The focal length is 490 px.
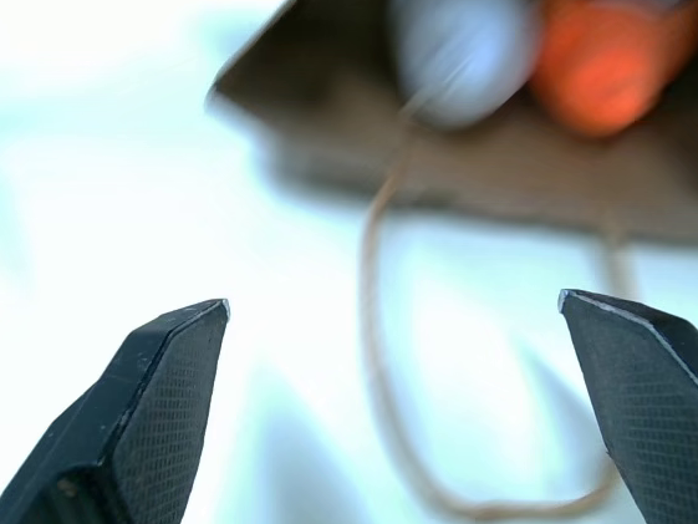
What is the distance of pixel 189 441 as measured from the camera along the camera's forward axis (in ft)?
0.267

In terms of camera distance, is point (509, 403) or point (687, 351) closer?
point (687, 351)

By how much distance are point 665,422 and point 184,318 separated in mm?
76

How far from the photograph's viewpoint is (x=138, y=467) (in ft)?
0.207

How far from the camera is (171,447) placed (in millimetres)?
73

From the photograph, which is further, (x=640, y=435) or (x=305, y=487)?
(x=305, y=487)

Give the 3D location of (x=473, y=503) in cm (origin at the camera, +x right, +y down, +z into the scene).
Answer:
(3.1, 5.9, 12.1)

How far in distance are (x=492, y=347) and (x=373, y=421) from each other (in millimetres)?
41

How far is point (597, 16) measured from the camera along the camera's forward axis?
166mm

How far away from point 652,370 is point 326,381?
8.5cm

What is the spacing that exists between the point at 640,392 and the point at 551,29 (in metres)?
0.144

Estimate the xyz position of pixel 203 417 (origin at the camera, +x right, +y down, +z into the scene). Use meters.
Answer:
(-0.026, 0.028, 0.089)

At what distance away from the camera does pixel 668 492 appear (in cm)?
7.0

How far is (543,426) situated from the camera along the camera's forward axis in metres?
0.133

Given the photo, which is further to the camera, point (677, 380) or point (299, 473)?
point (299, 473)

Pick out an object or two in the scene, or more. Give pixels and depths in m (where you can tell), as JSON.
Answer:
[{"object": "white toy", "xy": [460, 40], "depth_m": 0.162}, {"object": "loop handle", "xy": [381, 372]}, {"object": "carrot", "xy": [618, 42], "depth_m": 0.165}]

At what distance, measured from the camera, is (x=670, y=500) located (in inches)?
2.74

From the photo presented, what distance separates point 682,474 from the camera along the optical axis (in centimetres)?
6.7
